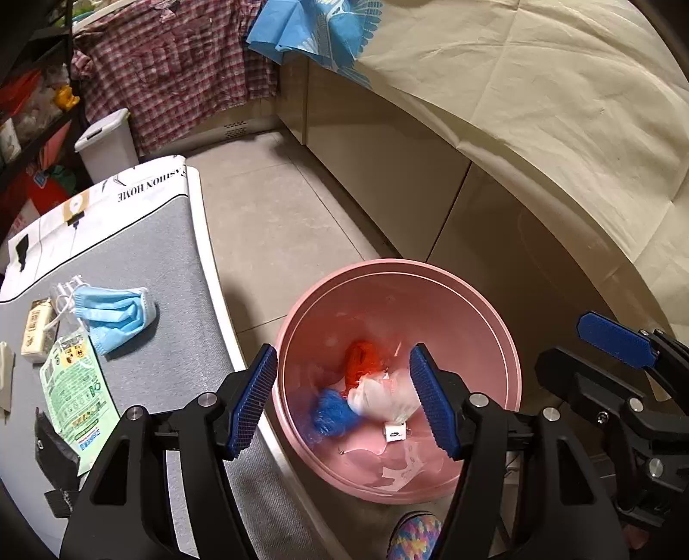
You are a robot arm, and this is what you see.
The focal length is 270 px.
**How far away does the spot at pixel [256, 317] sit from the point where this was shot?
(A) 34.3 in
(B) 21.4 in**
B

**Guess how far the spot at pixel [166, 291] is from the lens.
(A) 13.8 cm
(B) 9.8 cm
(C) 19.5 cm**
C

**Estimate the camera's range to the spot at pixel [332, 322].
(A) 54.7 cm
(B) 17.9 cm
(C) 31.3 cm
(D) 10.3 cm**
C

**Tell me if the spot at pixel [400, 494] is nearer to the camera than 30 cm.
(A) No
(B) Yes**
B

